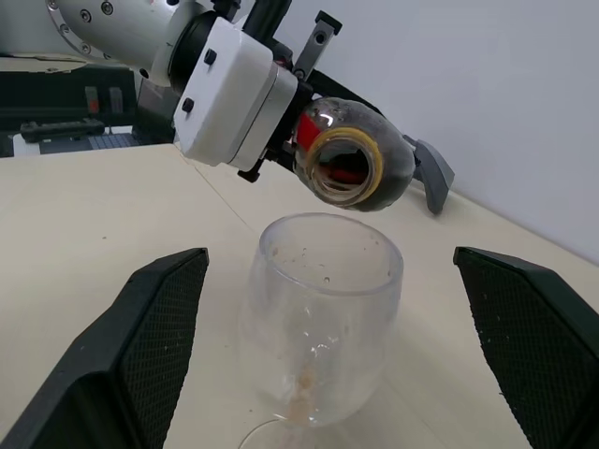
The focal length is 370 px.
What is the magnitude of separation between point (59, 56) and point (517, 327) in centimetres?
25.4

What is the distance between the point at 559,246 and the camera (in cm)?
55.9

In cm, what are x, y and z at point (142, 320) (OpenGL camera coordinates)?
(-2.7, -1.6, -6.4)

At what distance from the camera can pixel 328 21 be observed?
7.04 inches

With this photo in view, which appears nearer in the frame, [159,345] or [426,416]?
[159,345]

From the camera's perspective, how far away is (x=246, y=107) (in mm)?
156

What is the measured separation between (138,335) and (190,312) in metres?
0.026

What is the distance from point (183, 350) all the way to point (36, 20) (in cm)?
21.1

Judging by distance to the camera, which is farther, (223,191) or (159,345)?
(223,191)

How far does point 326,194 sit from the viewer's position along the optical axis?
0.165 meters

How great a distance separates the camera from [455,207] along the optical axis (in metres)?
0.621

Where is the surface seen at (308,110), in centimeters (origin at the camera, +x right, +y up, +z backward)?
(0.4, 5.3, -16.6)

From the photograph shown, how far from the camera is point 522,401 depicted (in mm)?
74

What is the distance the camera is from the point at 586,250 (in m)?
0.536

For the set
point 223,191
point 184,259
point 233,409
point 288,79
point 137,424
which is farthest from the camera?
point 223,191

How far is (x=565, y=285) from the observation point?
2.80 inches

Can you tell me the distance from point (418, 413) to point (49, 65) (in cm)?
34.7

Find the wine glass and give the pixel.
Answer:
[322, 298]
